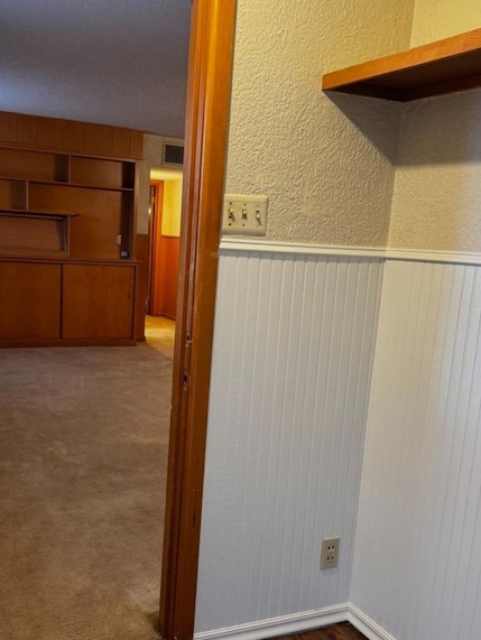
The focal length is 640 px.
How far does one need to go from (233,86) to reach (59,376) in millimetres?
4077

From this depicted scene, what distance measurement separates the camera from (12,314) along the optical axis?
6.42 metres

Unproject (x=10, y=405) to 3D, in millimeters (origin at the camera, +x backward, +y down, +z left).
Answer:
(-4403, 597, 1609)

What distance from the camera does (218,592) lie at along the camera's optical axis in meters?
1.94

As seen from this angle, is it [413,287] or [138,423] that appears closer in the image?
[413,287]

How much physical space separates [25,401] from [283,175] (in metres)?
3.29

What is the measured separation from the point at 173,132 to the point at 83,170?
1.04m

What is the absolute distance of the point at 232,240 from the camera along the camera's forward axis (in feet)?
5.92

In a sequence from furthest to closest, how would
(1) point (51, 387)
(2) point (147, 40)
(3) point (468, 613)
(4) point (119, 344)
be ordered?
1. (4) point (119, 344)
2. (1) point (51, 387)
3. (2) point (147, 40)
4. (3) point (468, 613)

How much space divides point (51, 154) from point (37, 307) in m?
1.58

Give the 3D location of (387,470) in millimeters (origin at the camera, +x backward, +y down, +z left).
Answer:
(-2037, 480, -467)

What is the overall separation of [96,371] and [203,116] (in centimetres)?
421

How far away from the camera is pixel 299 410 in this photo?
6.53ft

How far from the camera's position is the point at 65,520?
9.05ft

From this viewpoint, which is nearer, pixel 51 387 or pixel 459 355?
pixel 459 355

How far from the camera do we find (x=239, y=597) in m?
1.98

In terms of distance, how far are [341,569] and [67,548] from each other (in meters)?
1.11

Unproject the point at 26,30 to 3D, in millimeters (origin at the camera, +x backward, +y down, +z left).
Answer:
(-3586, -1593, 1184)

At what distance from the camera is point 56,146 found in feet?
21.5

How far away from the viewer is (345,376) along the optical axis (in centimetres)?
205

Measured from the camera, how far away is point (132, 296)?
701 cm

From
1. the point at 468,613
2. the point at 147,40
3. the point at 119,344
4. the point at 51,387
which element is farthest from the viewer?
the point at 119,344

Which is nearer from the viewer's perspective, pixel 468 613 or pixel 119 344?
pixel 468 613
